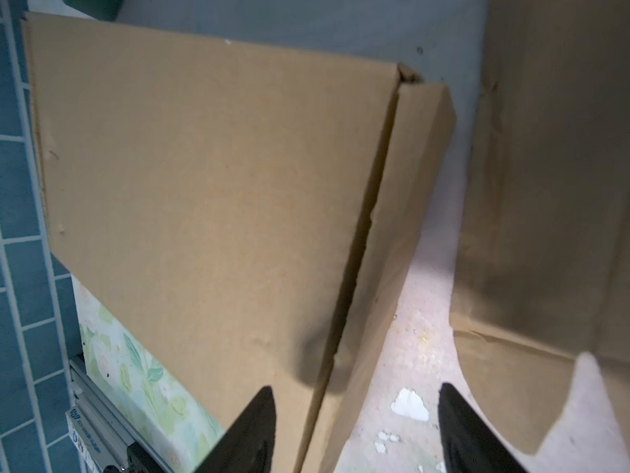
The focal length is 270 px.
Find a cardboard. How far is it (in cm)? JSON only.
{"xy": [239, 166], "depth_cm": 10.3}
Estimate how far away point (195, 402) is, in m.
0.266
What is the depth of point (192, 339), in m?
0.139
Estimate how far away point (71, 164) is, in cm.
17.6
